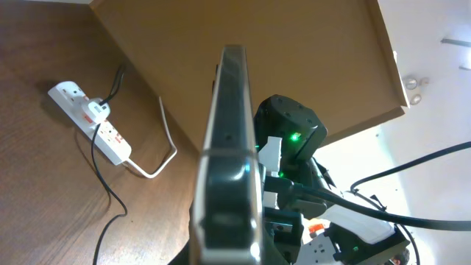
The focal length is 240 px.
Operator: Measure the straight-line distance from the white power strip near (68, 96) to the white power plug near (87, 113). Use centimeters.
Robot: 6.2
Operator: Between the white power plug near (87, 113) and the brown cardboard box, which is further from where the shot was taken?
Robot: brown cardboard box
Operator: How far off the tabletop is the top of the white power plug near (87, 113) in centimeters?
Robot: 5.9
